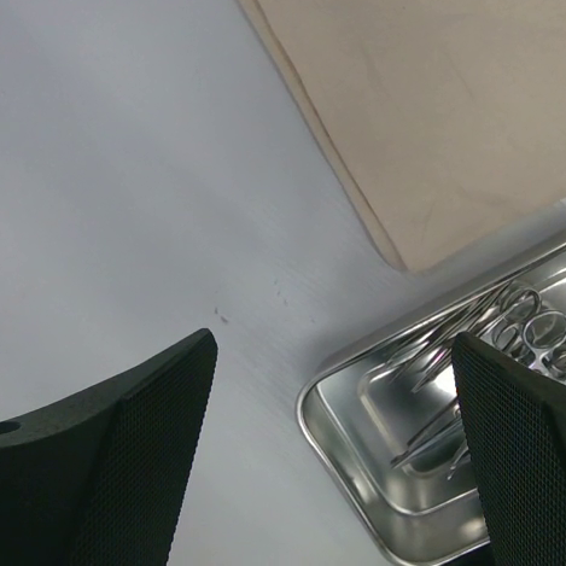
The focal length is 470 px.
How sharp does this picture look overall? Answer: Slightly soft and a bit grainy
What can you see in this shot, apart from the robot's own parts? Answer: There is a metal tray holding scissor-like metal instruments and a flat beige item, all on a pale surface.
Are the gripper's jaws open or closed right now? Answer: The gripper is open, with a wide gap between its two dark jaws.
how far sideways is the spot @ (485, 95) from the tool tip
Give it in m. Answer: 0.090 meters to the right
